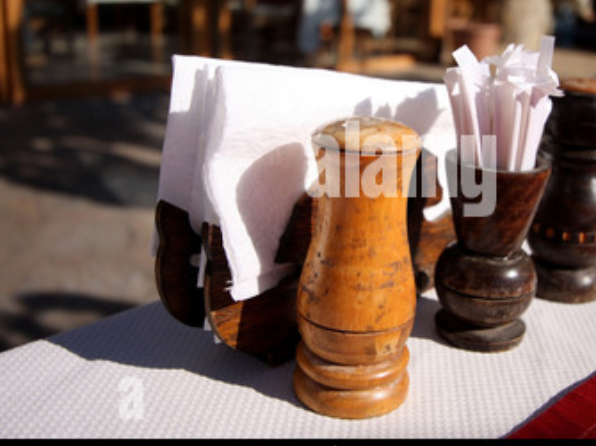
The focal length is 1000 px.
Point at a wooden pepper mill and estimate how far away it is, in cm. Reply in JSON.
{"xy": [358, 270], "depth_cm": 42.6}
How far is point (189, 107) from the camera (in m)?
0.46
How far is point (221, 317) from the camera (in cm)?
45.6
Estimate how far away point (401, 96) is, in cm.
50.4
